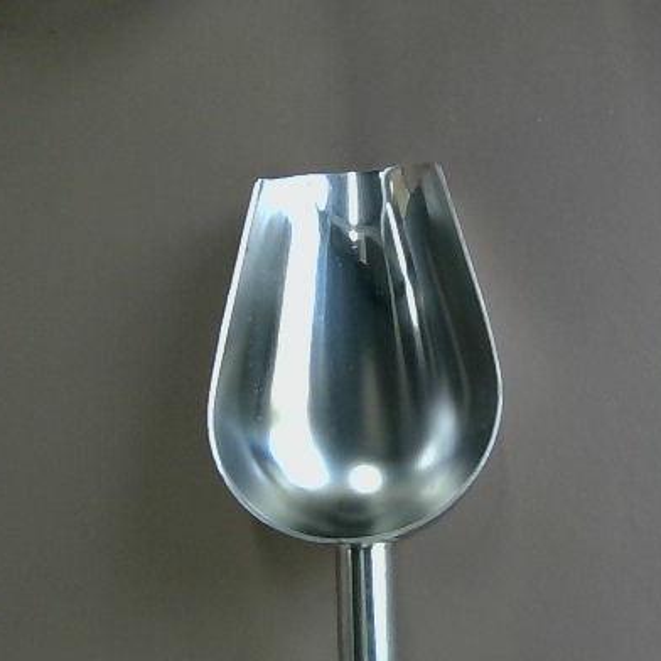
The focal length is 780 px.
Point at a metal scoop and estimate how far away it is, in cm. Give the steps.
Position in the image: (358, 386)
Opposite edges: (216, 461), (458, 495)
Apparent size = √((458 - 216)² + (495 - 461)²) = 244 px
Physical size ≈ 8.0 cm
Distance = focal length · physical size / apparent size = 780 · 8.0 / 244 = 25.6 cm
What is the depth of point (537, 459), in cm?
28.8
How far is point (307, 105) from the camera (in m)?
0.313
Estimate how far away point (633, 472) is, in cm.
28.4
